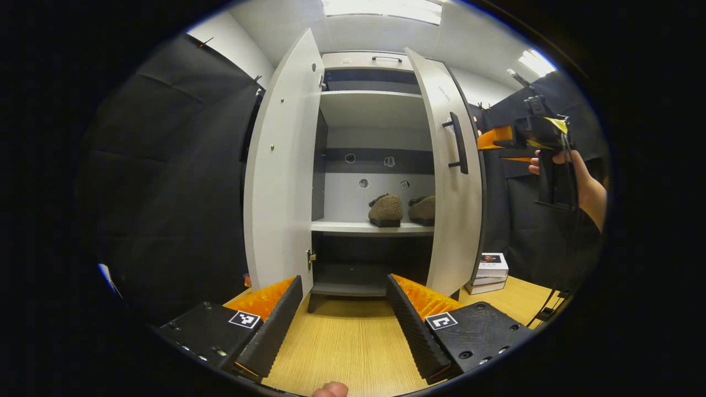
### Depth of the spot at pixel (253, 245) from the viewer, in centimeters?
About 18.1 cm

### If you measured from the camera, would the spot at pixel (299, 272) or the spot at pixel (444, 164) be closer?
The spot at pixel (444, 164)

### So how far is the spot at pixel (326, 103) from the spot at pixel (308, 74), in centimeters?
About 18.8 cm

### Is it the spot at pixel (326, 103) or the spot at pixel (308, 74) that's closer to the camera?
The spot at pixel (308, 74)

